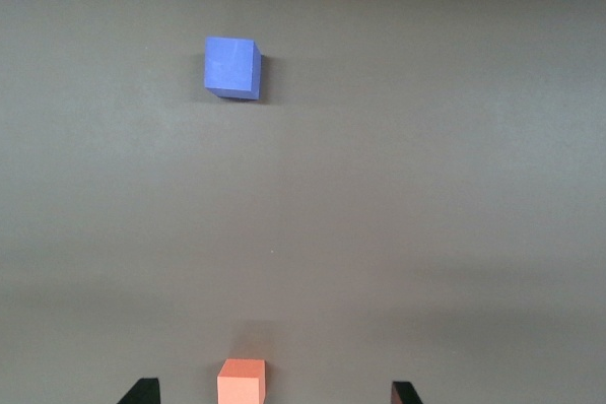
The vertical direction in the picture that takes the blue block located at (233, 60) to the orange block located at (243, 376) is down.
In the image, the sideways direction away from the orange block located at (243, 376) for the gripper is right.
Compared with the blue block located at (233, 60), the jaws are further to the right in the image.
